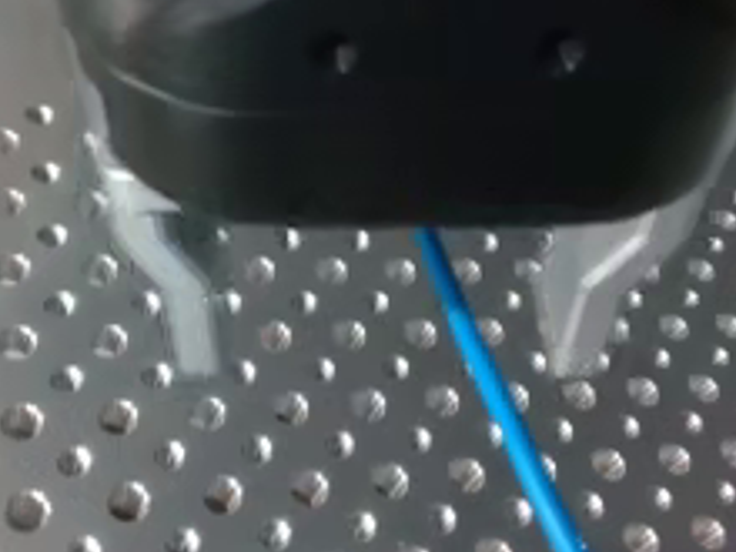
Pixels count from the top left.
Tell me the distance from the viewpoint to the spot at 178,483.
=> 21 cm
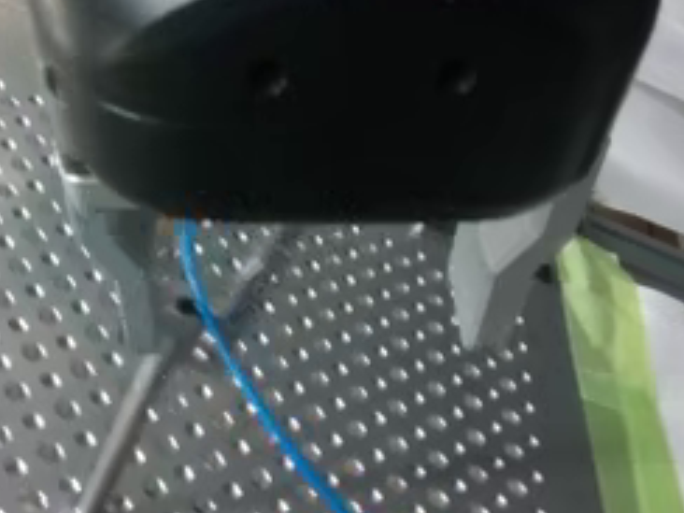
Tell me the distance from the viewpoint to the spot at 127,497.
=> 30 cm
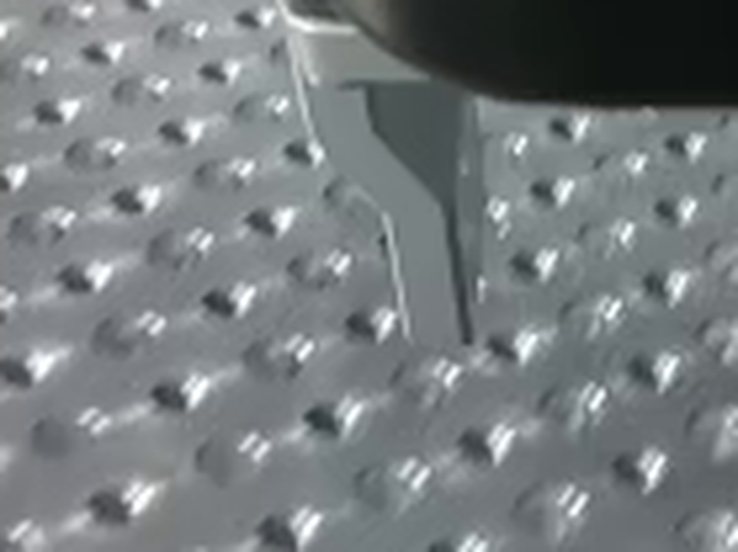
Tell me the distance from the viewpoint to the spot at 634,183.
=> 26 cm
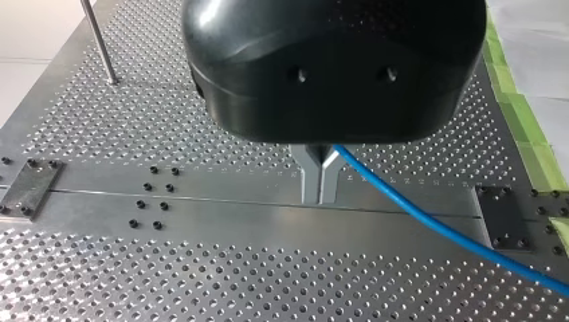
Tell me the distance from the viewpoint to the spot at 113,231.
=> 51 cm
